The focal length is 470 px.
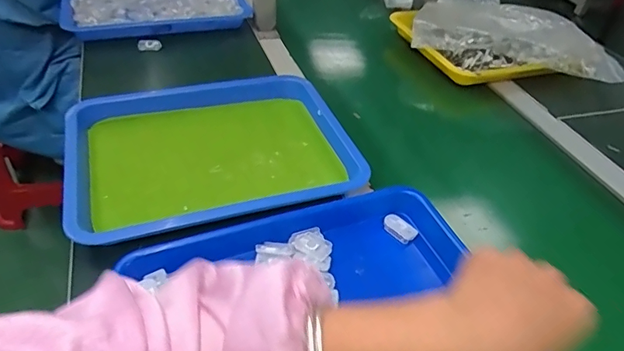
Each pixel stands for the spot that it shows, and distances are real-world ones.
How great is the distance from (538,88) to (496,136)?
107 mm

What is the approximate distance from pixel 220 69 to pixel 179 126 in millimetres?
321

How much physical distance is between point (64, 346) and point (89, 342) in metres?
0.011

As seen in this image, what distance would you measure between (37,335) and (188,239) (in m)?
0.240

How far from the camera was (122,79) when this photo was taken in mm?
851

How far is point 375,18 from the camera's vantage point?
116.0 cm

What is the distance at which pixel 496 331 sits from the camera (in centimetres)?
27.0

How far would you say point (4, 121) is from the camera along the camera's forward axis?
3.842 feet

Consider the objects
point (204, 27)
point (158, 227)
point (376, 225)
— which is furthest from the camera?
point (204, 27)

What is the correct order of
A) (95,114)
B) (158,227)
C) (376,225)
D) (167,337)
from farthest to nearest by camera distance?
(95,114) > (376,225) > (158,227) > (167,337)

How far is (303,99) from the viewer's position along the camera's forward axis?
2.287 feet

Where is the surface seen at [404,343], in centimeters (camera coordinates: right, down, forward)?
(5.3, 9.6, 27.0)

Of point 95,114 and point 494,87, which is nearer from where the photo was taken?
point 95,114

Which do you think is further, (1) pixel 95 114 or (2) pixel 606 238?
(2) pixel 606 238

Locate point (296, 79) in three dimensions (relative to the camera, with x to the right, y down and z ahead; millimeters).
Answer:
(-23, -141, 693)

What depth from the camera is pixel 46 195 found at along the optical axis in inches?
53.61

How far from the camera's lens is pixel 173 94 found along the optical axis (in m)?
0.657

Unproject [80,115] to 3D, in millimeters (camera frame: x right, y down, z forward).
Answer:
(-298, -77, 610)

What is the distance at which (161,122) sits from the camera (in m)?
0.642

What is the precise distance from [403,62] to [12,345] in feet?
2.672

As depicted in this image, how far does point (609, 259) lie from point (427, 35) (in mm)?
474

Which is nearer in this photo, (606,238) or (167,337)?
(167,337)

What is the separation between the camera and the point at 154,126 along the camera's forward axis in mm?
635
